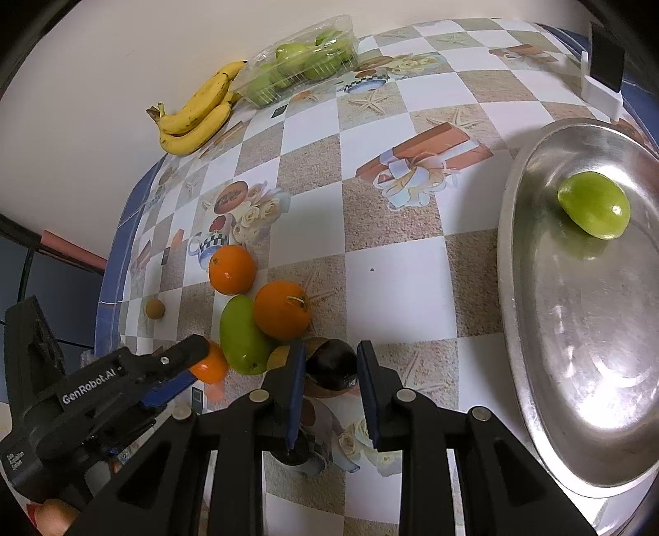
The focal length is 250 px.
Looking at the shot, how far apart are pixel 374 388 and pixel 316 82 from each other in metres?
0.34

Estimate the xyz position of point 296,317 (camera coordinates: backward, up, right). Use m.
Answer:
(-0.147, -0.020, -0.019)

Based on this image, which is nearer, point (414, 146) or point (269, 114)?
point (414, 146)

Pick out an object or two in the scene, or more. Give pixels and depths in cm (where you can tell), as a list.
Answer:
- metal tray (536, 330): 9.6 cm
- orange (282, 309): 14.5 cm
- mango (241, 334): 15.1 cm
- white holder (602, 98)
- dark round fruit (332, 365): 11.8 cm

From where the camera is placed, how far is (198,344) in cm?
15.3

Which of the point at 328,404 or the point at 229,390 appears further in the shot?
the point at 229,390

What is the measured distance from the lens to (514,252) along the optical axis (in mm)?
94

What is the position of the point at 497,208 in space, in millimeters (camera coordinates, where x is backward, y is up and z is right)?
(-127, 47, 105)

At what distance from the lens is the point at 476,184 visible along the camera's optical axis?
13.7cm

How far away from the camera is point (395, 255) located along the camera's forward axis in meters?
0.15

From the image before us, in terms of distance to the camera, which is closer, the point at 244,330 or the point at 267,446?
the point at 267,446

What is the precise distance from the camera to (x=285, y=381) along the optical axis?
90 millimetres

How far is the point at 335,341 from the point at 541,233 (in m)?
0.14

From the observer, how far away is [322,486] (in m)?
0.13

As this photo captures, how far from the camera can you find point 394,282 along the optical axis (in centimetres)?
14.8

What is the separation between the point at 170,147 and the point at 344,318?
45.2 cm

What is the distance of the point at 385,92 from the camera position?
19.2cm

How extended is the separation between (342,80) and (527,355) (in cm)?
31.6
